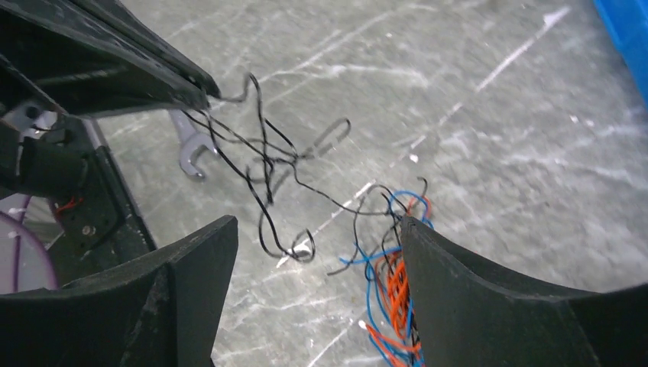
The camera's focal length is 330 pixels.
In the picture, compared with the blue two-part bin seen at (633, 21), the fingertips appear lower.
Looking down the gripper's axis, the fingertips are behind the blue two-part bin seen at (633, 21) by 13.5 cm.
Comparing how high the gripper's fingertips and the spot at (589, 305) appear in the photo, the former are higher.
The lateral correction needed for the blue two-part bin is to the right.
